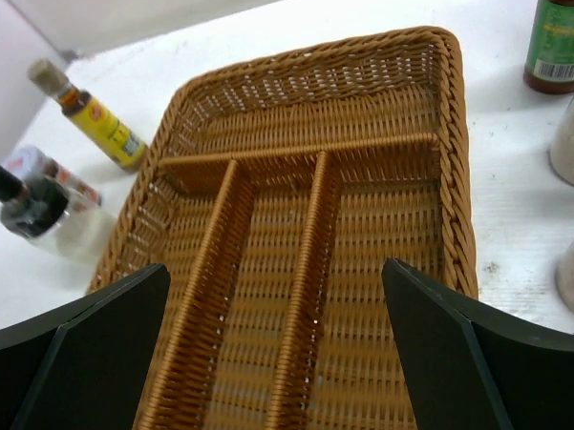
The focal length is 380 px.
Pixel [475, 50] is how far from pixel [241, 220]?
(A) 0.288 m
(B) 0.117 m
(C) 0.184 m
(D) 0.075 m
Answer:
A
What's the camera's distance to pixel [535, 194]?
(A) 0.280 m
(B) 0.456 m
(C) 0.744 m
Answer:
A
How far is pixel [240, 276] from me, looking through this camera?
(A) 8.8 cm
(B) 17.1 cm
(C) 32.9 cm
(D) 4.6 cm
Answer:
C
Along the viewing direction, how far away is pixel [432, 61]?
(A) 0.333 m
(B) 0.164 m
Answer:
A
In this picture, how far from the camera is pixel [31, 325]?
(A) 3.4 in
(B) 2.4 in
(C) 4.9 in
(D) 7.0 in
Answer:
A
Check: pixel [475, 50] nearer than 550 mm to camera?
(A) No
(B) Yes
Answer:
B
